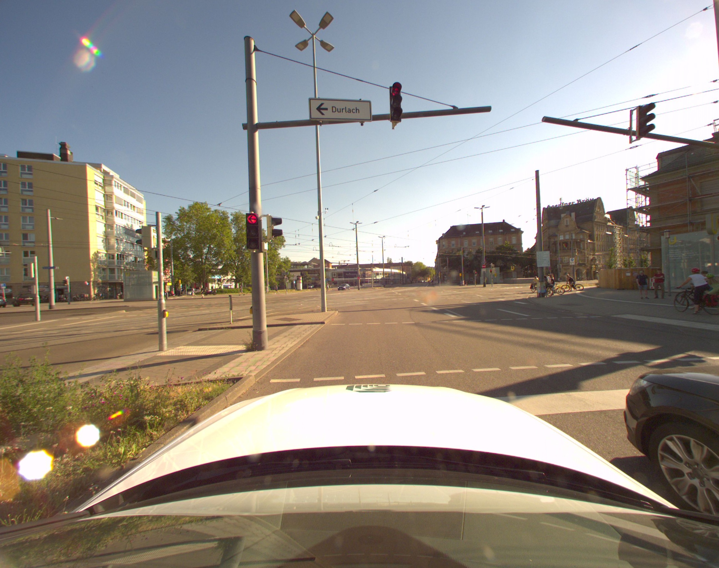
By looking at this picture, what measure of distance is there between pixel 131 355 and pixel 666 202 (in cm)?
3949

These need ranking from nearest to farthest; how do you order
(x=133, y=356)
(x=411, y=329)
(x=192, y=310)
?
(x=133, y=356)
(x=411, y=329)
(x=192, y=310)

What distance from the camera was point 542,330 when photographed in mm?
8312

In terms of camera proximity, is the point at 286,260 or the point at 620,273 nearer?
the point at 620,273

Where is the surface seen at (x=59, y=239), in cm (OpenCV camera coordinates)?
(-4989, -688, 4398)

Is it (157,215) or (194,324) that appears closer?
(157,215)

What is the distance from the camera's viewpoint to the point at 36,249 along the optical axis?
142 ft

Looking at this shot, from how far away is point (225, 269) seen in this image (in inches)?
2399

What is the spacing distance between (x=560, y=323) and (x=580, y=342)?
345cm

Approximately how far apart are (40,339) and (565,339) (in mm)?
16395

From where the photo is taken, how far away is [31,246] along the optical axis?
43289mm

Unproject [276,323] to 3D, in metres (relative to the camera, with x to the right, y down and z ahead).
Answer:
(-3.34, 1.54, 10.18)

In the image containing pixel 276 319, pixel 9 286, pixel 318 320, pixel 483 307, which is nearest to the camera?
pixel 318 320

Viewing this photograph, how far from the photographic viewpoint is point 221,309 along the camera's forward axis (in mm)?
19305

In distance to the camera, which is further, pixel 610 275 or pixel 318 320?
pixel 610 275

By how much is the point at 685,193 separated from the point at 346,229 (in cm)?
3157

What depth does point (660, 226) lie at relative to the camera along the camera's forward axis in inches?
1001

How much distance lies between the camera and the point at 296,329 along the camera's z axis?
358 inches

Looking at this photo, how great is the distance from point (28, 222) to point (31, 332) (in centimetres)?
5267

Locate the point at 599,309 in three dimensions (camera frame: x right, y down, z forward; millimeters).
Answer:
(11923, 1342, 13635)

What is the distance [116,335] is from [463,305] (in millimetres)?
17280

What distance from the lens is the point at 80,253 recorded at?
44.8 metres

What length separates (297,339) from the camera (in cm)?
747
